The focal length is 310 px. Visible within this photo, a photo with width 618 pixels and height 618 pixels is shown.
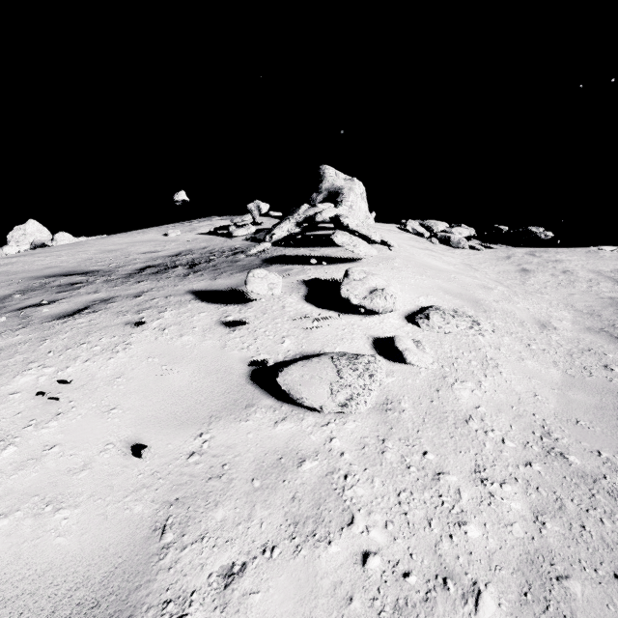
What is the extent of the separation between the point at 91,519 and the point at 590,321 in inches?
311

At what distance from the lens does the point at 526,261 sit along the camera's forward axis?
10.8m

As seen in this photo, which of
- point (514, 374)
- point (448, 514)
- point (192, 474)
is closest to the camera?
point (448, 514)

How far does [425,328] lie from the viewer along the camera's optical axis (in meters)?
4.08

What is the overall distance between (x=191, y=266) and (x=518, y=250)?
12385 millimetres

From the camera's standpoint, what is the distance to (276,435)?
2.45 m

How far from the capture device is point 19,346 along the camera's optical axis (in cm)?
331

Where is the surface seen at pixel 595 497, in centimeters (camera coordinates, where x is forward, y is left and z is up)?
(206, -191, -126)

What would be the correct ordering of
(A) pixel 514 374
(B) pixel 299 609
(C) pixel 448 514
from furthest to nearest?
1. (A) pixel 514 374
2. (C) pixel 448 514
3. (B) pixel 299 609

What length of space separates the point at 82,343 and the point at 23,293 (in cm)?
347

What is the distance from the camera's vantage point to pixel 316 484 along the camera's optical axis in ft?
6.74

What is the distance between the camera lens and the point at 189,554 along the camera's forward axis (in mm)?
1606

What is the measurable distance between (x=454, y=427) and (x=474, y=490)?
2.09ft

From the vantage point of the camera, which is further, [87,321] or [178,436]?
[87,321]

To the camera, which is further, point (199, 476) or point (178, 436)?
point (178, 436)

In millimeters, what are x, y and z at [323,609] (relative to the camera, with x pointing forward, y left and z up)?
(1430, -65, -1392)

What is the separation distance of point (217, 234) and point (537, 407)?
11035 millimetres

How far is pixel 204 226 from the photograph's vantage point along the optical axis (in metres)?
13.3

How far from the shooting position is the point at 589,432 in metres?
2.71

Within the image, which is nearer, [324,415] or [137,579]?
[137,579]

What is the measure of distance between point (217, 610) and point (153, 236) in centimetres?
1263

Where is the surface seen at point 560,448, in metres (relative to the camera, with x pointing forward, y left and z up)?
(2.52, -2.05, -1.14)

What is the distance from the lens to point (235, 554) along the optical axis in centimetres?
162
